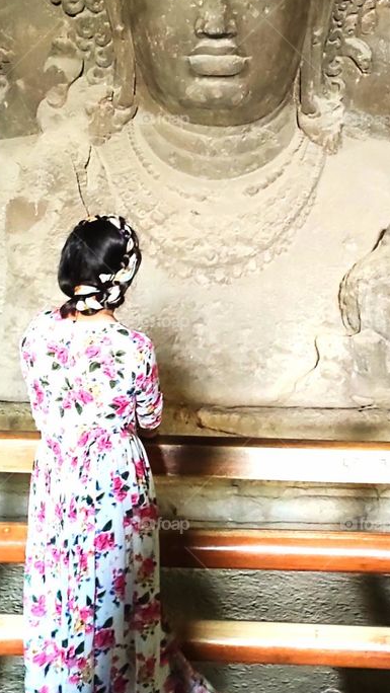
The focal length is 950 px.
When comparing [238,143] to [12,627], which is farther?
[238,143]

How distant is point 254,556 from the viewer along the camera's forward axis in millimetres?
2531

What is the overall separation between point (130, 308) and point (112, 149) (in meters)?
0.76

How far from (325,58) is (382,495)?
77.8 inches

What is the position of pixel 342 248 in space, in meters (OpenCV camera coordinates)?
(0.65, -0.43, 4.11)

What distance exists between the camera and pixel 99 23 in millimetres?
4337

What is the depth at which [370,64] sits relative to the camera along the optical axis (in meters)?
4.39

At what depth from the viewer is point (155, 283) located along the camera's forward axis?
13.6ft

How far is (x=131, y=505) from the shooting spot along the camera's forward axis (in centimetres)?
205

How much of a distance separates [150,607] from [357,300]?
2.14m

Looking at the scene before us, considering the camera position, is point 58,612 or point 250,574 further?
point 250,574

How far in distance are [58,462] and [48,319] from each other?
307 mm

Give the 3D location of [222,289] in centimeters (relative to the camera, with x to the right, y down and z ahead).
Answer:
(12, -25, 412)

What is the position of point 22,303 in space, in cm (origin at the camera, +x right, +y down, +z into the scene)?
(-76, -19, 423)

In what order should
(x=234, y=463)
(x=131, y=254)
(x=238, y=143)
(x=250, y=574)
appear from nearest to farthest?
1. (x=131, y=254)
2. (x=234, y=463)
3. (x=250, y=574)
4. (x=238, y=143)

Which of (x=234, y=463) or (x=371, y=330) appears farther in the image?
(x=371, y=330)

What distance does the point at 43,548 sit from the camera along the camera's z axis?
2115 mm

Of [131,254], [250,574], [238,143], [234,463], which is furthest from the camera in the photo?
[238,143]

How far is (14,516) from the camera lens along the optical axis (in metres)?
3.90

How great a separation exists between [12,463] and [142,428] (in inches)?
16.7

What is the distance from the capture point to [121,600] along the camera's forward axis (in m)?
2.05

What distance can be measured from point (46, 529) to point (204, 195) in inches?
93.5

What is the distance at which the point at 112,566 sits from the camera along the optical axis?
2033 millimetres
